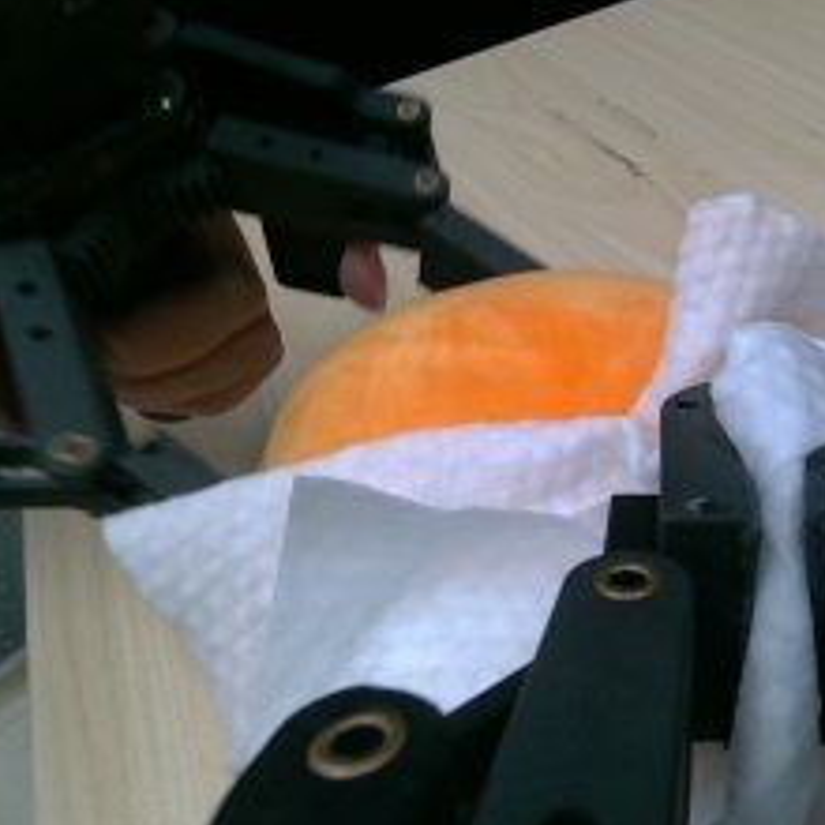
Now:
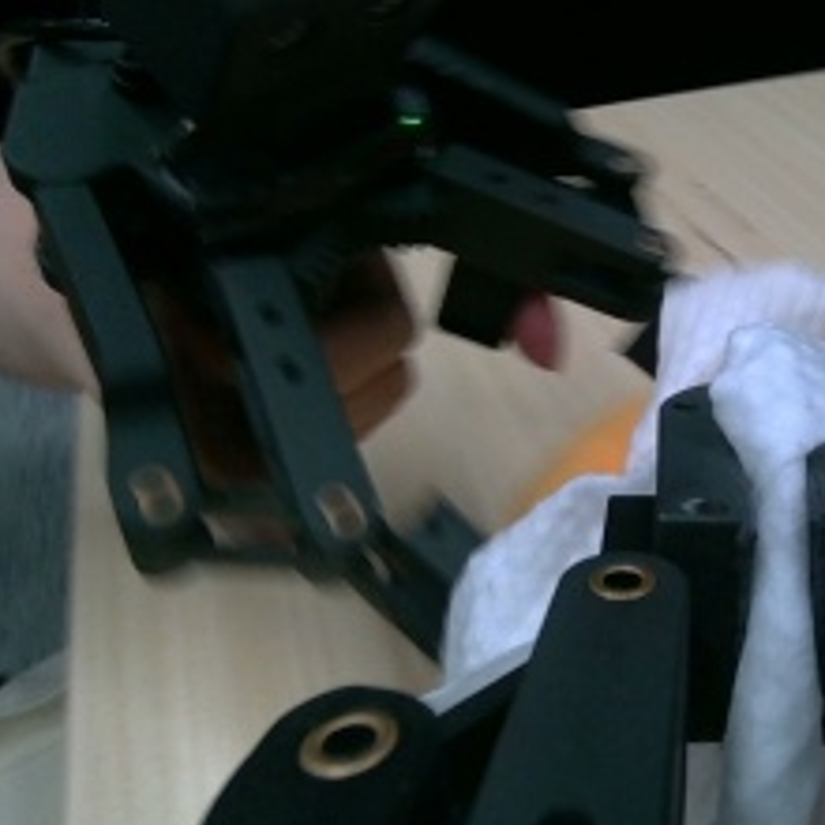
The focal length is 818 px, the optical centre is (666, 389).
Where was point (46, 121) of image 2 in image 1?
moved
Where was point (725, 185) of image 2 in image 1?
[627, 94]
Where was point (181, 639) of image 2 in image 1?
[107, 590]
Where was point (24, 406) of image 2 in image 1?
hidden
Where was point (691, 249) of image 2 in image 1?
[592, 161]
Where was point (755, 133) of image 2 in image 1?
[659, 39]
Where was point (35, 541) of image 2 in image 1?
hidden
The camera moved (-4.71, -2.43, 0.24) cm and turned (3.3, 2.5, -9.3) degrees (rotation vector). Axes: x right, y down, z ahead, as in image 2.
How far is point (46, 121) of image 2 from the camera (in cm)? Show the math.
In image 1: it moved, so can't triangulate
Depth ≈ 12.7 cm
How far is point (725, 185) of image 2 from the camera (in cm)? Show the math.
In image 1: (627, 94)
Lens distortion: small
Without the rotation = (627, 94) rotated by (-3.3, -2.5, 9.3) degrees = (636, 140)
Parallax in x = 636 - 725 = -89 px
Pixels from centre = 636 - 666 = -30 px
Depth = (focal length × move right - pixels from centre × move ahead) / parallax = (818 × (-4.71) - (-30) × 0.24) / (-89) = (-3852.78 - (-7.2)) / (-89) = -3845.58 / (-89) = 43.2 cm
